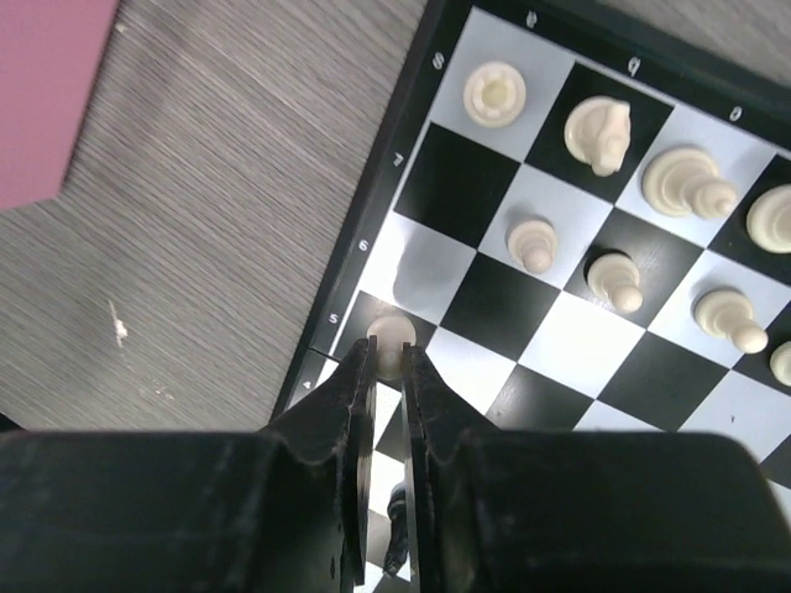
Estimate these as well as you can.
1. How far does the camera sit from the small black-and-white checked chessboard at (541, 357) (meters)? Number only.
0.172
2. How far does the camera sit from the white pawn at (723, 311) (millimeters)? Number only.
146
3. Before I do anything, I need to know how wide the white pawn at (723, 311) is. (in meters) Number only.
0.022
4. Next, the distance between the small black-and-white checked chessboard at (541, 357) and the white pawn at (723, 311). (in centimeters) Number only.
5.7
